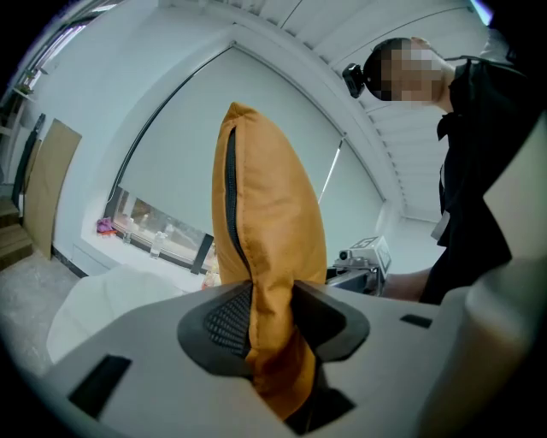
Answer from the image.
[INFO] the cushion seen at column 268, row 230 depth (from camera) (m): 0.104
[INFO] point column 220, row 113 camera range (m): 0.865
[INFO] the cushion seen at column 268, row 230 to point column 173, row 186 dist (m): 1.077
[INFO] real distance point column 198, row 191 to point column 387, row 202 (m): 3.246
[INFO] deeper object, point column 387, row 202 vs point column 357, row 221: point column 387, row 202
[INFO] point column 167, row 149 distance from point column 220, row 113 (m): 0.526
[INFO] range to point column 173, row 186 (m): 0.822
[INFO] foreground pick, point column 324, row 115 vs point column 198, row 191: point column 198, row 191
